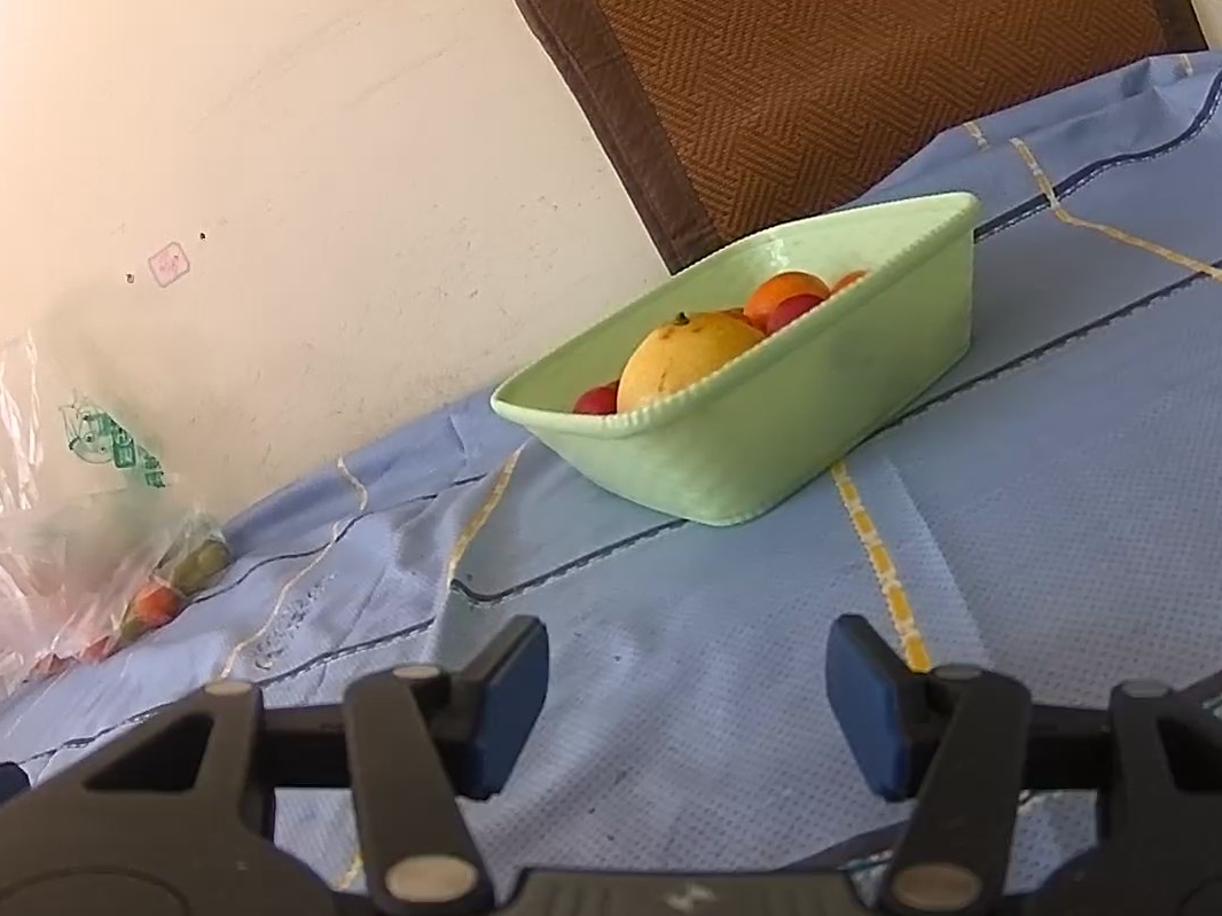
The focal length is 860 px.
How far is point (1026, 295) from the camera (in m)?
0.331
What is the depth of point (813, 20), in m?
0.452
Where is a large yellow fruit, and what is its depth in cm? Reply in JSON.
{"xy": [680, 351], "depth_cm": 28.2}
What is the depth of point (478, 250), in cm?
53.5
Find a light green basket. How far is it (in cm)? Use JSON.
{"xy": [712, 454], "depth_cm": 26.0}
